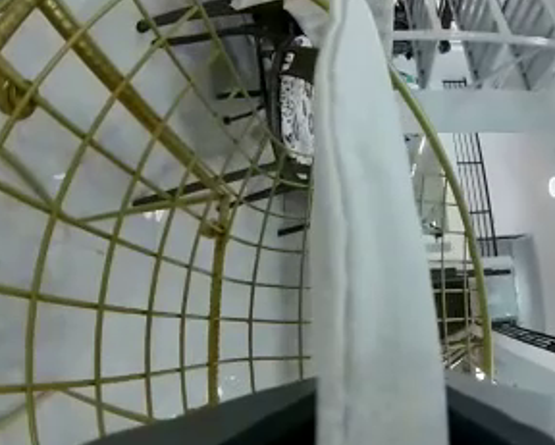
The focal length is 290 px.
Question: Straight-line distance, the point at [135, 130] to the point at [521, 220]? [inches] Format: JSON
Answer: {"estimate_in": 316.2}

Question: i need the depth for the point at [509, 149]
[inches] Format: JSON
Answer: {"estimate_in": 224.9}

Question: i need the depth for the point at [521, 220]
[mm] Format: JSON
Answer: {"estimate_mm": 5578}

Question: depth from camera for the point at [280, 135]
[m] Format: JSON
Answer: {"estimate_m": 0.603}

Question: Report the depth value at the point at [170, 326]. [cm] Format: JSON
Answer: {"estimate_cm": 74.7}

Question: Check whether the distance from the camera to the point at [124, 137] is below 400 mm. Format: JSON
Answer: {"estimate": false}

